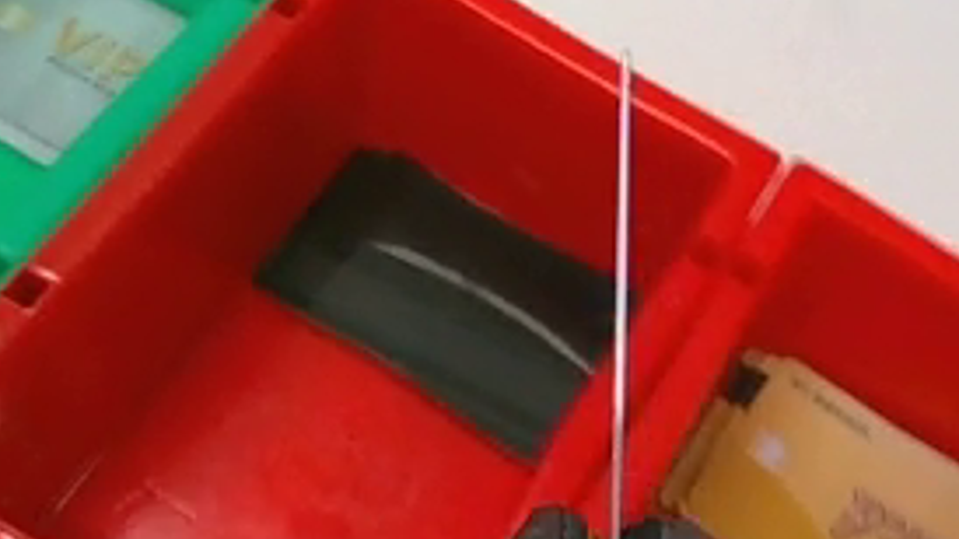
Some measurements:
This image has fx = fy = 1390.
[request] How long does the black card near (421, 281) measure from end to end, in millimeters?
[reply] 85 millimeters or so.
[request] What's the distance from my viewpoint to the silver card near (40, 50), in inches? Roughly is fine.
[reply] It's 15 inches away.
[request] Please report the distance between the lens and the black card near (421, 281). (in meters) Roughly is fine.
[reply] It's roughly 0.37 meters from the lens.
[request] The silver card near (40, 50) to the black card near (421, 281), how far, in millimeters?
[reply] Straight line: 122 millimeters.
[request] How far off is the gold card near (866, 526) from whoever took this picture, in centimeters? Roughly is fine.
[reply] Around 34 centimeters.
